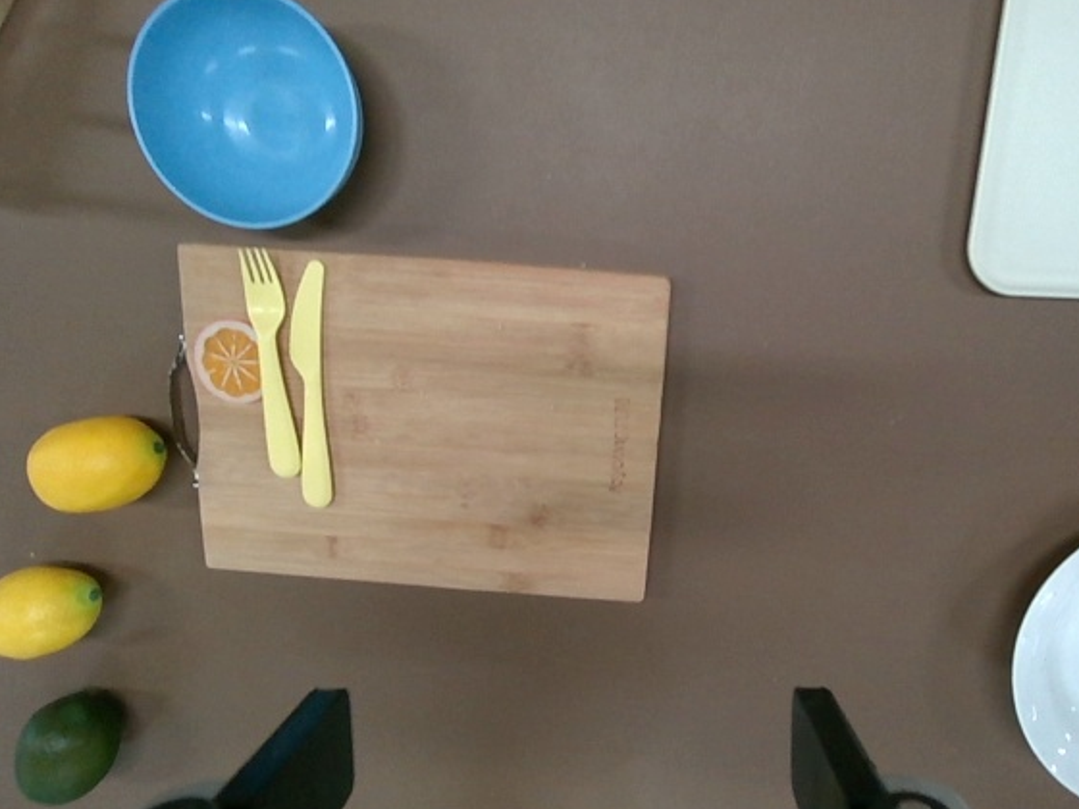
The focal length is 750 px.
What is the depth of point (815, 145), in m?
0.48
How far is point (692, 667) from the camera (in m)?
0.58
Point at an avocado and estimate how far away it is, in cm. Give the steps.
Pixel: (72, 746)
Edges: (70, 694), (70, 802)
Span in pixels = 802 - 694 = 108 px
Physical span ≈ 7.9 cm
Distance = focal length · physical span / span in pixels = 750 · 7.9 / 108 = 54.9 cm
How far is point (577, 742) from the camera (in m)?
0.60
